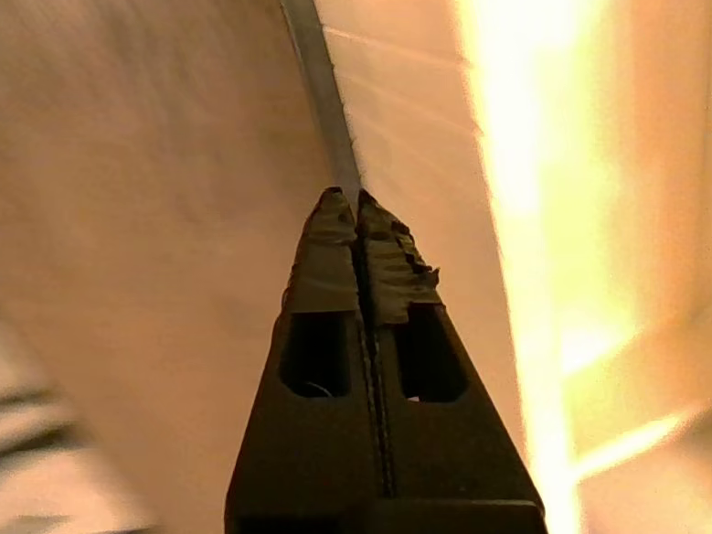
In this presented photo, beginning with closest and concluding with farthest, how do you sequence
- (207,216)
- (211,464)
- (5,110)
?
1. (5,110)
2. (207,216)
3. (211,464)

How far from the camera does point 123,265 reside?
58.6cm

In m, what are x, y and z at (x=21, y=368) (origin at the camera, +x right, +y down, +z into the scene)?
(-0.354, 0.108, 0.590)

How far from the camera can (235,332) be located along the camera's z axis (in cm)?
66.8

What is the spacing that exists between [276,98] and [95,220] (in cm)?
21.6

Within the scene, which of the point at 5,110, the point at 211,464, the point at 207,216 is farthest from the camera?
the point at 211,464

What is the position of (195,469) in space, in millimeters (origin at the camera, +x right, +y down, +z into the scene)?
(-204, 255, 731)

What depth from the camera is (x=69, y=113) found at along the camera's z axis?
0.506 metres

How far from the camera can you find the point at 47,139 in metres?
0.508

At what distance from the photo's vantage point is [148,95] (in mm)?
525

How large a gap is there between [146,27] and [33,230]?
222mm

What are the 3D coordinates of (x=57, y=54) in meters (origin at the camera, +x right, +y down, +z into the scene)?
(-0.262, -0.186, 0.482)

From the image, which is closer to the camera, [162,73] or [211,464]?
[162,73]

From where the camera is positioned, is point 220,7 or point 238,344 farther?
point 238,344

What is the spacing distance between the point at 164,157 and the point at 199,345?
0.222 m

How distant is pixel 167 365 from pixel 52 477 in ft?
0.634

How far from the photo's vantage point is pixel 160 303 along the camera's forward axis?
61.9cm

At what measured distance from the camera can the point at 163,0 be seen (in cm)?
49.4

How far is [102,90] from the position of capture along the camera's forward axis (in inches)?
20.00

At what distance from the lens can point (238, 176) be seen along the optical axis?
23.21 inches

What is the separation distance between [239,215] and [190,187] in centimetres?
6.0

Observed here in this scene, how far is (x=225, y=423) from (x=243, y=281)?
0.644ft

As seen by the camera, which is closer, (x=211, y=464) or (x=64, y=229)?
(x=64, y=229)
